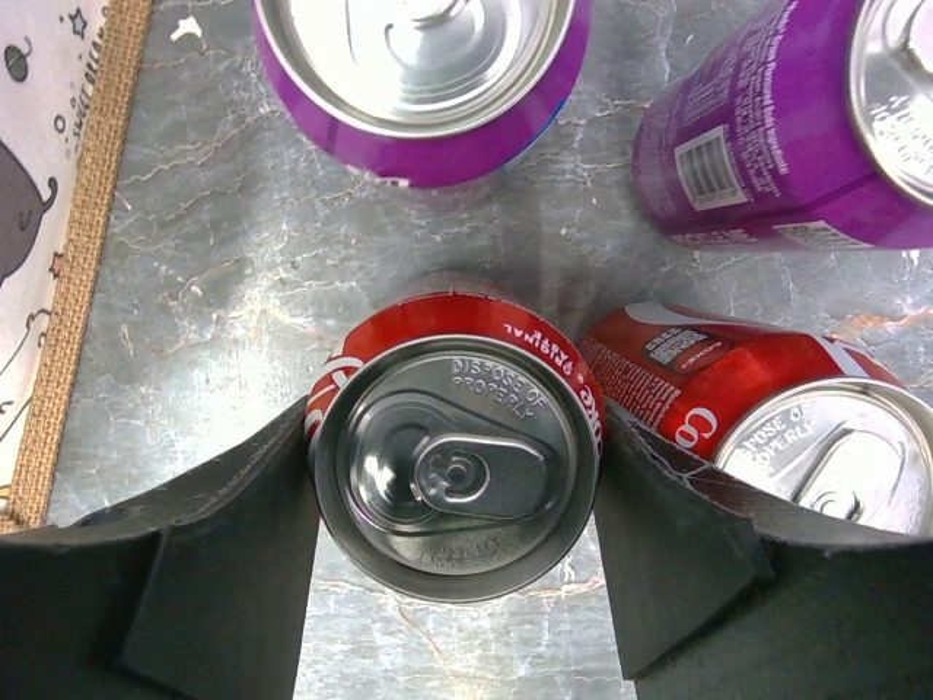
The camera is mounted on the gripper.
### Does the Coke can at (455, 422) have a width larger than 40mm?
Yes

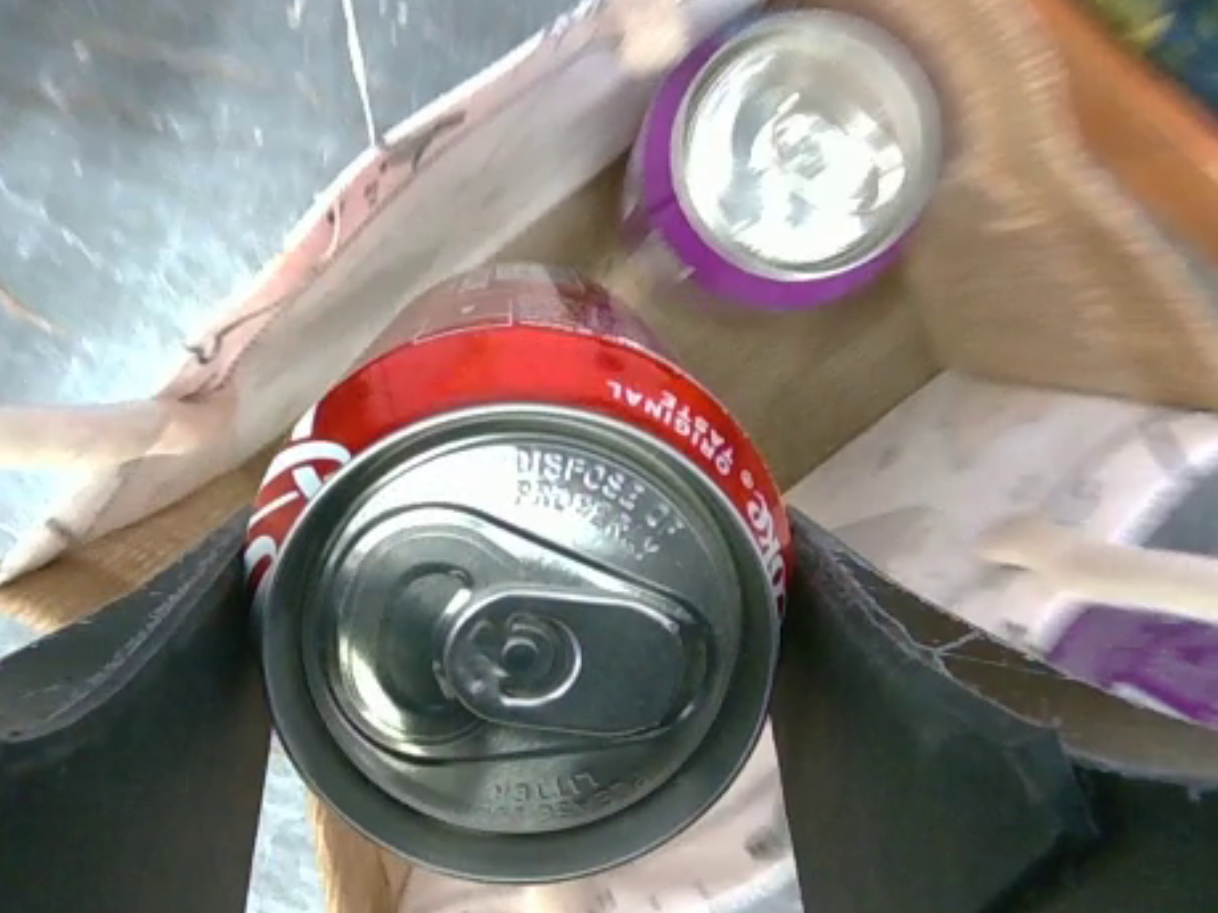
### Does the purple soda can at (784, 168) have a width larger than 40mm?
Yes

